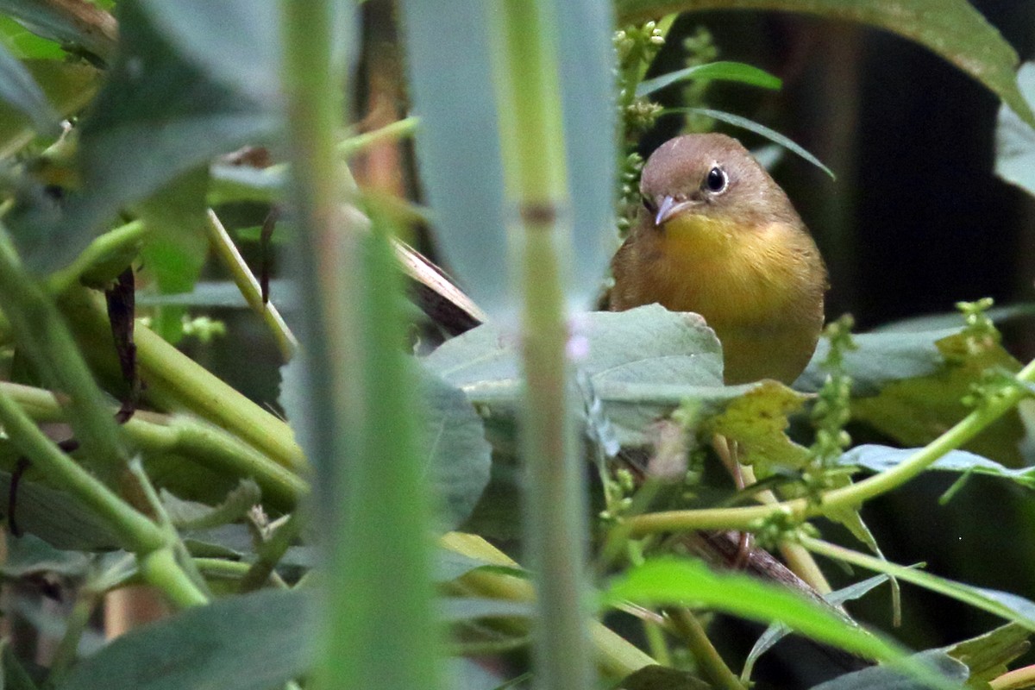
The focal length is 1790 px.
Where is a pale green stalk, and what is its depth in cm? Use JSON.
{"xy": [248, 285], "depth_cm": 42.3}
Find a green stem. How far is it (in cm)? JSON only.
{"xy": [180, 382], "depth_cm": 41.8}
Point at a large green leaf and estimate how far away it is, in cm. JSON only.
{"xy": [609, 360], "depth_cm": 39.8}
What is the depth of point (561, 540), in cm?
24.5
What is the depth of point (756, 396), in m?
0.375
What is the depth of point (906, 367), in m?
0.621
